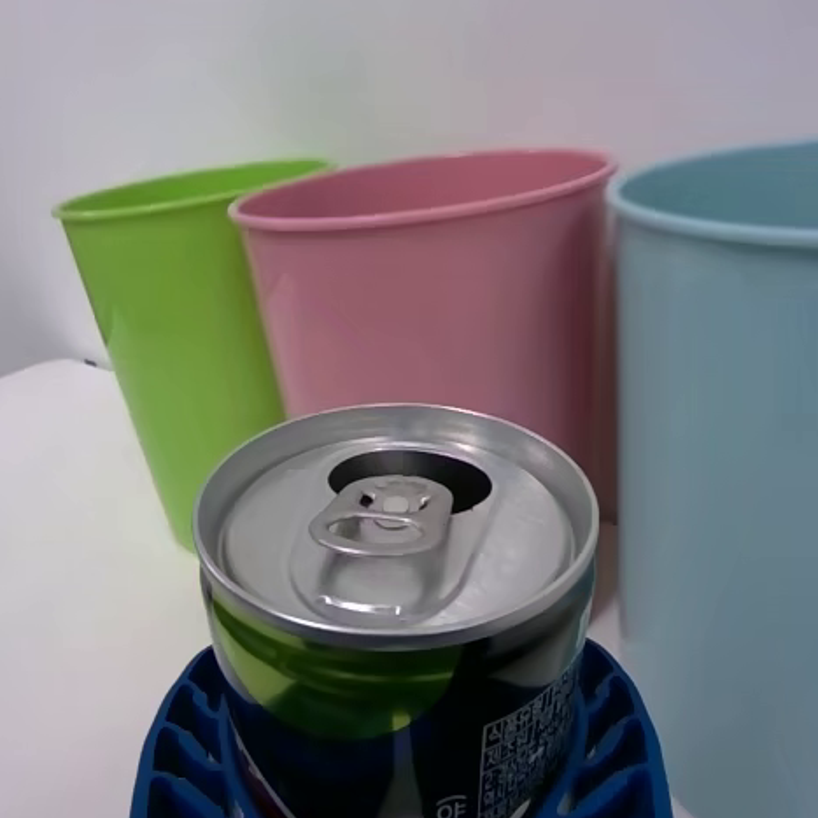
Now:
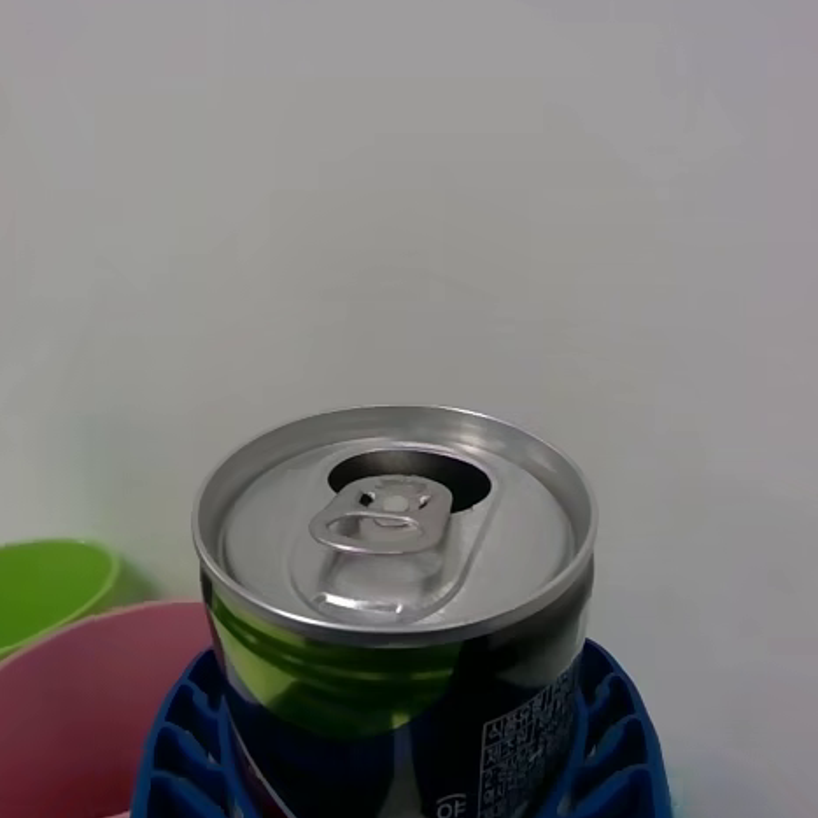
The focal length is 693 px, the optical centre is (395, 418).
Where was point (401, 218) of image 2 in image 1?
out of view
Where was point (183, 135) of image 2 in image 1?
out of view
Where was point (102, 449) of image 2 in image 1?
[304, 30]
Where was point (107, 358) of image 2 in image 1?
out of view
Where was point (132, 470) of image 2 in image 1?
[343, 43]
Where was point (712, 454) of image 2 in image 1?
out of view
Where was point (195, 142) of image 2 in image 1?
out of view
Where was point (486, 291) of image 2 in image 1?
out of view
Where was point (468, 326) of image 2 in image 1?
out of view
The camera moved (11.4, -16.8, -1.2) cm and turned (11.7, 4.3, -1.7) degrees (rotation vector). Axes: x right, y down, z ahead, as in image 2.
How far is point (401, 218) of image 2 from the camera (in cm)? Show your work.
Same point in image 1: out of view, so can't triangulate
Depth by eye ~ 28.4 cm
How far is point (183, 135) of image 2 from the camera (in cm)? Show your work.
Same point in image 1: out of view, so can't triangulate
Depth by eye ~ 34.3 cm
